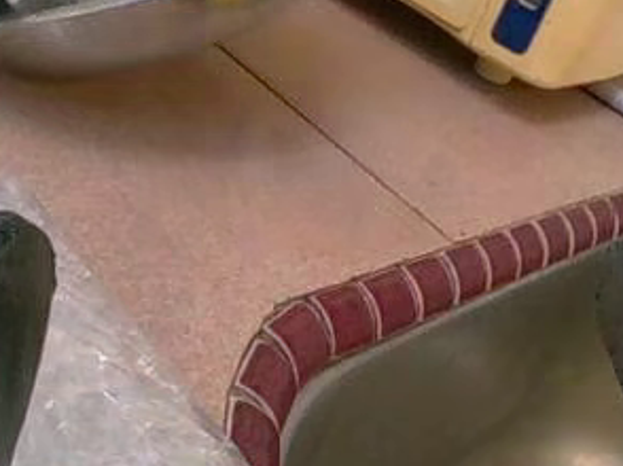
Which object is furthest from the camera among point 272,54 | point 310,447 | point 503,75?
point 503,75

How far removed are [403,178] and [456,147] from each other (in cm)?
4.5

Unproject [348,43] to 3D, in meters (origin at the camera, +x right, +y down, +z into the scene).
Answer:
(0.017, -0.088, 0.386)

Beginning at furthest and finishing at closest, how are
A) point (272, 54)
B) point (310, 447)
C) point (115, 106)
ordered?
1. point (272, 54)
2. point (115, 106)
3. point (310, 447)

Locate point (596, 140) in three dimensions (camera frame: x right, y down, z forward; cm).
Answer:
(13.2, -4.4, 39.4)

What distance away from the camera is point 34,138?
24.2 centimetres

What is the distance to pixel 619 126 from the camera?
420 mm

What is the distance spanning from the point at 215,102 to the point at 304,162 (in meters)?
0.041

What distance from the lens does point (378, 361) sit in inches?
9.32

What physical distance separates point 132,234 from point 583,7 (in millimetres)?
220

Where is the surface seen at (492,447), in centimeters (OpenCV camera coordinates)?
(8.2, 9.7, 38.8)

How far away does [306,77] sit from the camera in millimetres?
339

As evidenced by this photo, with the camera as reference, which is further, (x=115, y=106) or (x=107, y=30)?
(x=115, y=106)

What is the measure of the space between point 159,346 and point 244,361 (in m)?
0.020

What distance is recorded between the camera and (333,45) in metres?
0.377

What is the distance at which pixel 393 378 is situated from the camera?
0.830ft

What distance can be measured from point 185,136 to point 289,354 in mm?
95

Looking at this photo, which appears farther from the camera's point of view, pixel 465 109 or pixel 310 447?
pixel 465 109

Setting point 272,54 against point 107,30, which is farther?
point 272,54

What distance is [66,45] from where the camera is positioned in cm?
23.8

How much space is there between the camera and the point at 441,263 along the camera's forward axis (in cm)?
26.3

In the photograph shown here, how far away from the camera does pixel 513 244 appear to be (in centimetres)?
29.2

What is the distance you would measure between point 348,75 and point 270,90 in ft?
0.156
